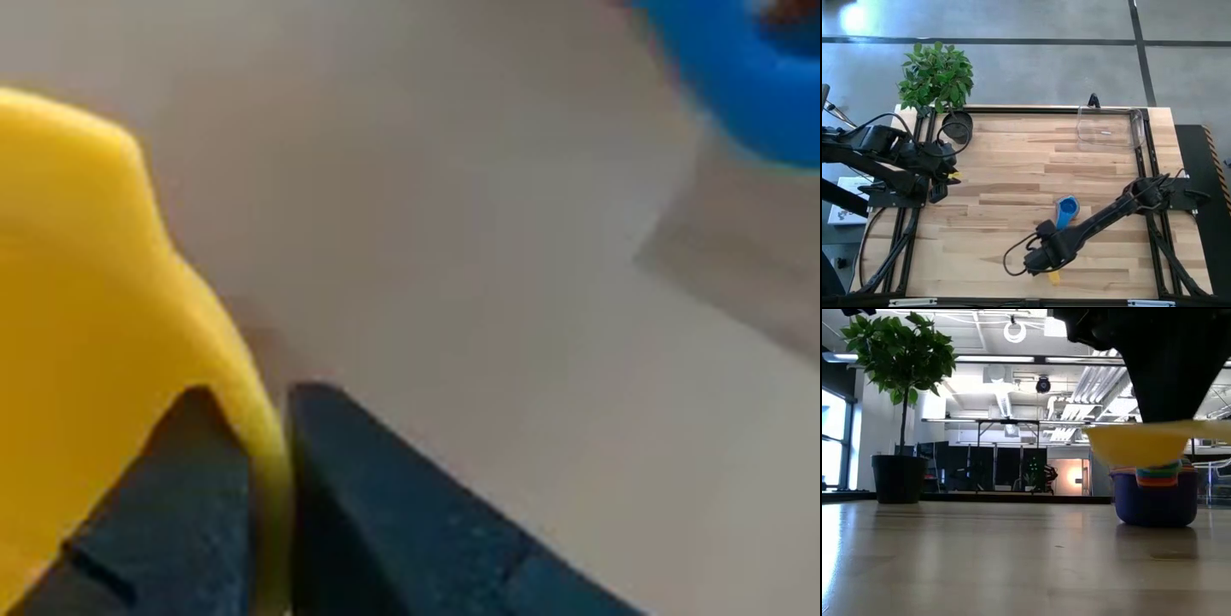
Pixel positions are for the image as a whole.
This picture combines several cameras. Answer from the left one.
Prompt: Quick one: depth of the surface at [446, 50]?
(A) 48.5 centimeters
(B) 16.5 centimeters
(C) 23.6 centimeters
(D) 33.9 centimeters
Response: (B)

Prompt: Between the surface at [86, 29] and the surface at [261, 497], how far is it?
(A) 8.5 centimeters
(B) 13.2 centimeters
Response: (A)

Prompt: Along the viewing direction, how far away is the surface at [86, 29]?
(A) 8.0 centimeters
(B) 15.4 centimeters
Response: (B)

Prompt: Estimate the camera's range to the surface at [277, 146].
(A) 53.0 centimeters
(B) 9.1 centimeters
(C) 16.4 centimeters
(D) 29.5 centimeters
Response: (C)

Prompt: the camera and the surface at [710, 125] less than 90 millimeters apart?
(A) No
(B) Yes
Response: (A)

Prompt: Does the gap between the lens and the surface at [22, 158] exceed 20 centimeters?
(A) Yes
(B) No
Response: (B)

